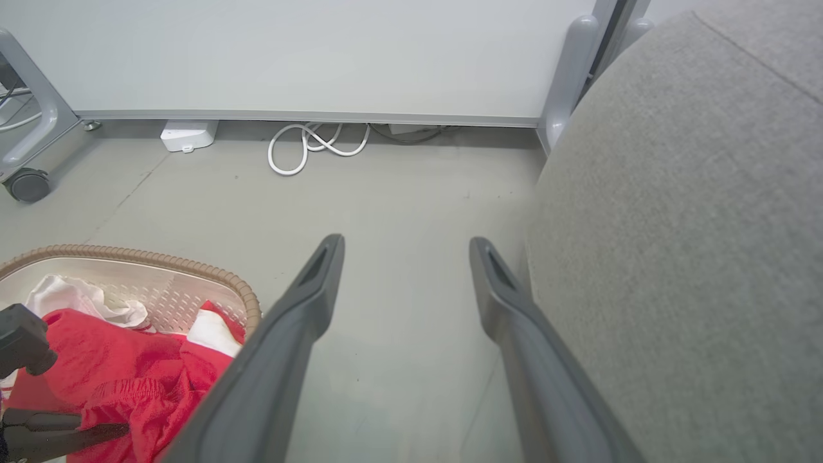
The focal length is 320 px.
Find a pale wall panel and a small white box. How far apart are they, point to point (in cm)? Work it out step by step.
Pale wall panel: pixel (321, 51), depth ≈ 49.7 cm
Small white box: pixel (188, 136), depth ≈ 62.9 cm
Offset in the image plane ≈ 32.5 cm
Depth offset = 62.9 − 49.7 = 13.2 cm
Total distance = √(offset in the image plane² + depth offset²) = √(32.5² + 13.2²) = 35.1 cm
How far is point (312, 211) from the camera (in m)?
0.531
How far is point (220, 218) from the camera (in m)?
0.521
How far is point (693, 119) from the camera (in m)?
0.142
